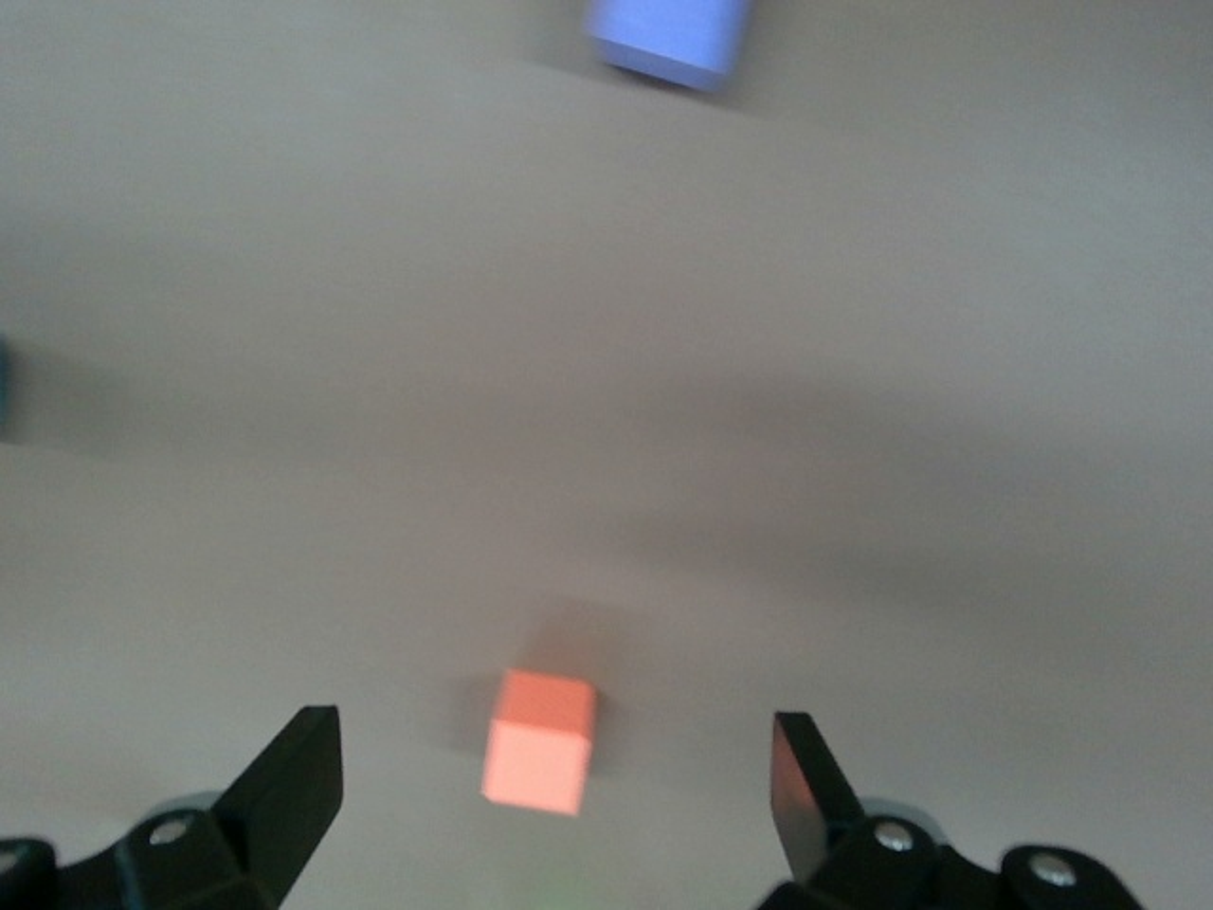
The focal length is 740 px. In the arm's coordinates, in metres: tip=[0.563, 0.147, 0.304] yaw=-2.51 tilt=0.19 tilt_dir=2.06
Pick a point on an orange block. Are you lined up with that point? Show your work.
Orange block: at (541, 738)
Spot straight below the gripper: (601, 404)
Error right in the picture ≈ -0.041 m
Error up in the picture ≈ -0.210 m
Picture right, in the arm's axes = (cos(yaw), sin(yaw)) = (cos(-2.51), sin(-2.51)) = (-0.807, -0.590)
Picture up, in the arm's axes = (-sin(yaw), cos(yaw)) = (0.590, -0.807)
Move = error right × picture right + error up × picture up = -0.041 × (-0.807, -0.590) + (-0.210) × (0.590, -0.807) = (-0.091, 0.194) m
Goal = tip + move = (0.563, 0.147) + (-0.091, 0.194) = (0.472, 0.341) m
Length of the move = √((-0.091)² + 0.194²) = 0.214 m
Lined up (within 0.02 m)? 0.214 ≥ 0.02, so no
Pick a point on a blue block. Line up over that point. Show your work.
Blue block: at (685, 42)
Spot straight below the gripper: (601, 404)
Error right in the picture ≈ 0.044 m
Error up in the picture ≈ 0.189 m
Picture right, in the arm's axes = (cos(yaw), sin(yaw)) = (cos(-2.51), sin(-2.51)) = (-0.807, -0.590)
Picture up, in the arm's axes = (-sin(yaw), cos(yaw)) = (0.590, -0.807)
Move = error right × picture right + error up × picture up = 0.044 × (-0.807, -0.590) + 0.189 × (0.590, -0.807) = (0.076, -0.178) m
Goal = tip + move = (0.563, 0.147) + (0.076, -0.178) = (0.639, -0.031) m
Length of the move = √(0.076² + (-0.178)²) = 0.194 m
Lined up to begin with (within 0.02 m)? 0.194 ≥ 0.02, so no
